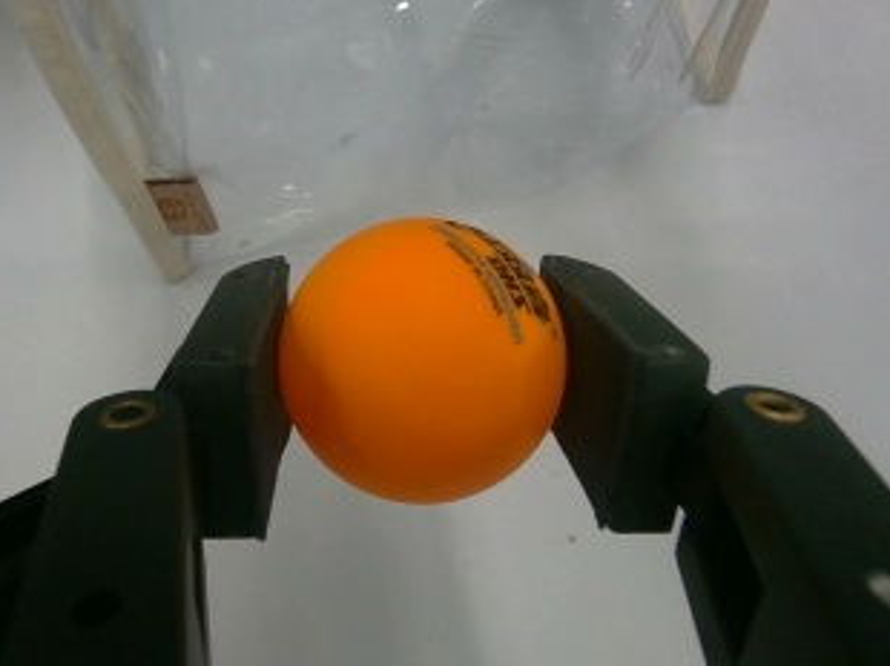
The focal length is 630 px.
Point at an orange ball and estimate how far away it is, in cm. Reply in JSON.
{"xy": [423, 357], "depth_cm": 8.2}
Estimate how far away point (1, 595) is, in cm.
6.5
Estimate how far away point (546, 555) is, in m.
0.21
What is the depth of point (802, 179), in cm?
23.5
